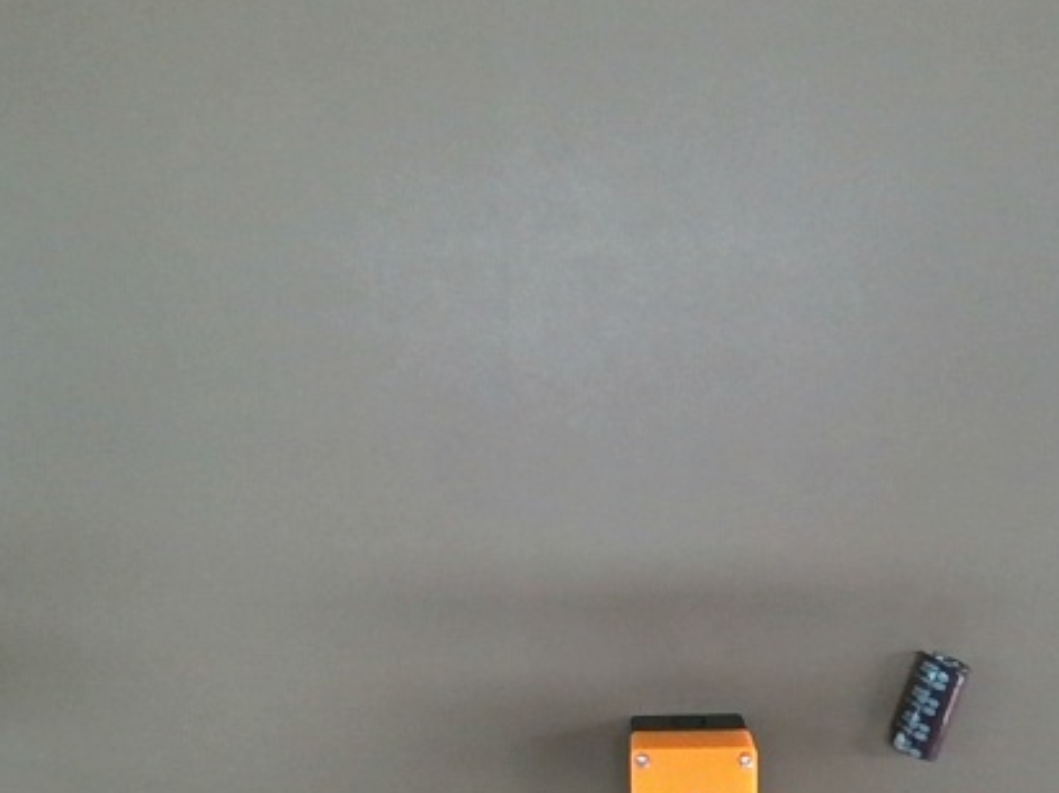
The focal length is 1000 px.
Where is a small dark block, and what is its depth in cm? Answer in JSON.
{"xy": [931, 704], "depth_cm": 59.9}
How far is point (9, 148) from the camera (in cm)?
58.7
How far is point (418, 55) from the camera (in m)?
0.578
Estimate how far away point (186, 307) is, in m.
0.598
